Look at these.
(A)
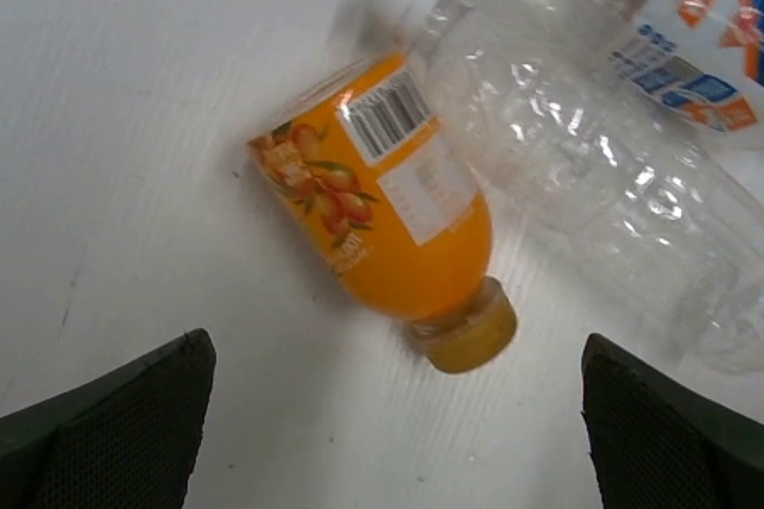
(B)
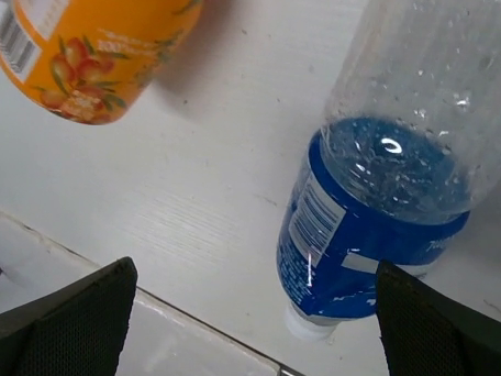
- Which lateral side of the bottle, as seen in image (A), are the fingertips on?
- Left.
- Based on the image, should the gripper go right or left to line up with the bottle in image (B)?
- Right.
